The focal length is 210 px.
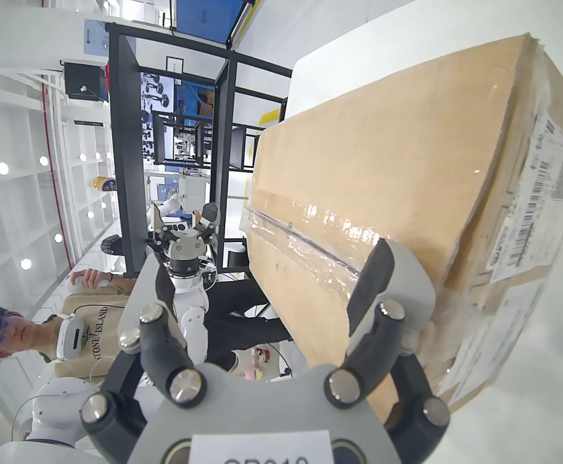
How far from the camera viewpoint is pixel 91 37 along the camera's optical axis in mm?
2347

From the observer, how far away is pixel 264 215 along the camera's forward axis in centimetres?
30.1

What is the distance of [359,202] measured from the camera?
0.430 ft

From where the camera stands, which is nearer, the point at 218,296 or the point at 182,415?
the point at 182,415

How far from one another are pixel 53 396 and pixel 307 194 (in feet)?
2.080

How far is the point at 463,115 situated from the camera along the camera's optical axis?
0.270 ft

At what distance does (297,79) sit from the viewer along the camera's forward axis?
1.843ft

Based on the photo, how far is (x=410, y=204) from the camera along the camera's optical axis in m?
0.099

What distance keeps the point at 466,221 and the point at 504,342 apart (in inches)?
5.95

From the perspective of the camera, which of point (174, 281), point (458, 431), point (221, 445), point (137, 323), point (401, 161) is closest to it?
point (221, 445)

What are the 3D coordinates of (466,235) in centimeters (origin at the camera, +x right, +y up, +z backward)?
(8.3, 0.0, -8.8)

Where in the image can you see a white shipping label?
[523, 228]

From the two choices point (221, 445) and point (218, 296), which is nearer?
point (221, 445)

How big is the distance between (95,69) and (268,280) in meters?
4.072

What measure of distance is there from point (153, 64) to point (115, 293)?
2942 mm

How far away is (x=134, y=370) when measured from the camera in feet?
0.233

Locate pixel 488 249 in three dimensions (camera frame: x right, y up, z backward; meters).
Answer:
(0.099, -0.007, -0.093)

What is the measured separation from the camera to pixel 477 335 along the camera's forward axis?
0.122 metres
